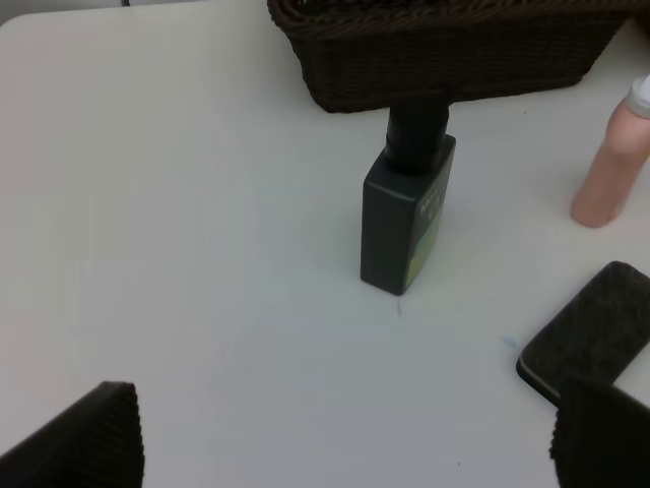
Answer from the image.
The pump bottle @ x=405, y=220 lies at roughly 352 millimetres from the camera.
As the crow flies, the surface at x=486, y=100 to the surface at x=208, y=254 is 280 millimetres.
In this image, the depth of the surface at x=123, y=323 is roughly 418 millimetres.
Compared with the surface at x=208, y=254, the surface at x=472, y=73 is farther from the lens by 68 millimetres.
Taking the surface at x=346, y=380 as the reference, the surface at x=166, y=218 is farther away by 81 millimetres.
